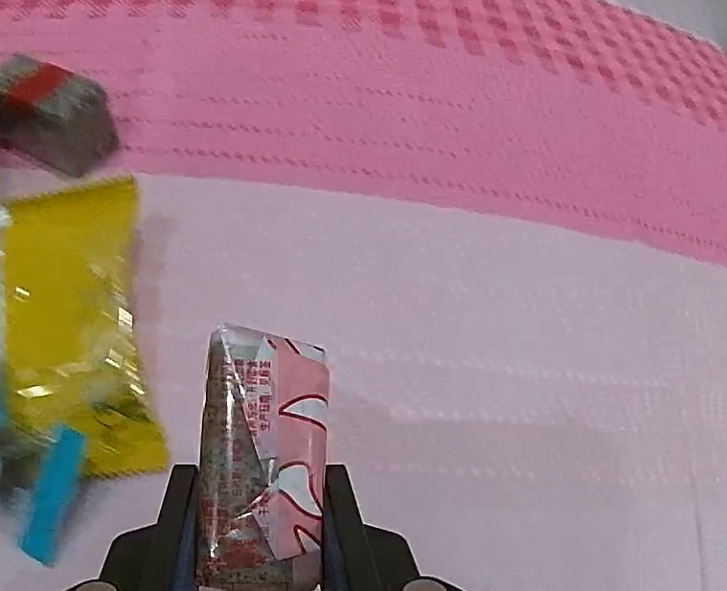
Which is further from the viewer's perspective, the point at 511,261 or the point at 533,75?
the point at 533,75

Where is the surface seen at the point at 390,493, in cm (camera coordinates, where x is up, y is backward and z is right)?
(-6.1, -17.6, 1.0)

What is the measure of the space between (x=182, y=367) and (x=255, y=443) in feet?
0.307

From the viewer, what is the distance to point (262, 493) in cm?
9.8

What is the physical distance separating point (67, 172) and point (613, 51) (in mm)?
374

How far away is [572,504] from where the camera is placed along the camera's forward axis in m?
0.186

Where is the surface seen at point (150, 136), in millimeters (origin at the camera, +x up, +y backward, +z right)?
(72, -244, -92)

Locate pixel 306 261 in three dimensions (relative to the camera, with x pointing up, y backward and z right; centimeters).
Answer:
(1.3, -22.0, -2.1)

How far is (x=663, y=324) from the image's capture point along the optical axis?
242 mm

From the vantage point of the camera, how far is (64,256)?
174 mm

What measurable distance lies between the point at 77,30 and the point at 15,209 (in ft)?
0.565

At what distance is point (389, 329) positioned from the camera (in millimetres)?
211

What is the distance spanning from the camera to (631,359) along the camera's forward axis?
0.744 ft

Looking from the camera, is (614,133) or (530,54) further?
(530,54)

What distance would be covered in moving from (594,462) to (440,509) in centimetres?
6.4

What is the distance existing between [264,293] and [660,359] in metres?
0.167

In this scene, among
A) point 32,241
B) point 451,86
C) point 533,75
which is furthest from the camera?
point 533,75

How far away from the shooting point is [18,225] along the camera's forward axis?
0.573 ft

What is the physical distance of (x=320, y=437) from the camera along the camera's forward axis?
107mm

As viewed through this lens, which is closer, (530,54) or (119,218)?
(119,218)

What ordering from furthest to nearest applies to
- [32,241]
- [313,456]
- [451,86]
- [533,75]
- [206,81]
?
[533,75]
[451,86]
[206,81]
[32,241]
[313,456]

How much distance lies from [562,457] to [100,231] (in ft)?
0.580

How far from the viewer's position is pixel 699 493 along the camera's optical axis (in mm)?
199
